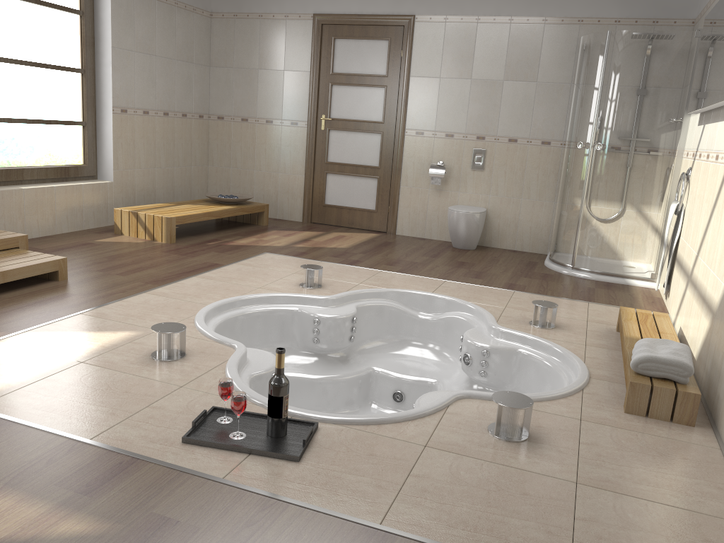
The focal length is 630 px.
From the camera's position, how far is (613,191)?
192 inches

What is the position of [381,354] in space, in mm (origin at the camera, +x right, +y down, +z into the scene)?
(127, 543, 4099)

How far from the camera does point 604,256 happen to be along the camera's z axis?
4991 millimetres

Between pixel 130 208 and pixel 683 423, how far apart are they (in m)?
4.54

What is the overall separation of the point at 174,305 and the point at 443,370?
5.50ft

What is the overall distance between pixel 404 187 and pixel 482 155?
2.76 feet

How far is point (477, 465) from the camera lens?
2.06 metres

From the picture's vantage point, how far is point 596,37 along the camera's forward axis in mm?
4845

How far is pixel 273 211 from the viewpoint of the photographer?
6.93 m

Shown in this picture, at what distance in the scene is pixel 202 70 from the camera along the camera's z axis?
6753 mm

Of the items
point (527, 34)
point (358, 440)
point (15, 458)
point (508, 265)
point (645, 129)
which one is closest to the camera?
point (15, 458)

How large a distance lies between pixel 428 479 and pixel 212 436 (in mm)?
730

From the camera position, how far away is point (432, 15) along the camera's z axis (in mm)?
5952

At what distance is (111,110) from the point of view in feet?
18.4

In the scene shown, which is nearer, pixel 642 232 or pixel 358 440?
pixel 358 440

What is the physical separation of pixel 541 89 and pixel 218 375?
437cm

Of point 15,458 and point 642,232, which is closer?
point 15,458

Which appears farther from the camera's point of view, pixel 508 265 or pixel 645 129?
pixel 508 265

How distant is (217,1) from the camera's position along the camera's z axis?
670 cm

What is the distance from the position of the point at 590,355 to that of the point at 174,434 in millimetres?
2112

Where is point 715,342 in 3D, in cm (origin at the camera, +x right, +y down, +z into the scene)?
(154, 31, 272)

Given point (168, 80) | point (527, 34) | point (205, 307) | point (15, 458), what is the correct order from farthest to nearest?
point (168, 80), point (527, 34), point (205, 307), point (15, 458)

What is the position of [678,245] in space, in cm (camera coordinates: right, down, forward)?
(213, -17, 422)
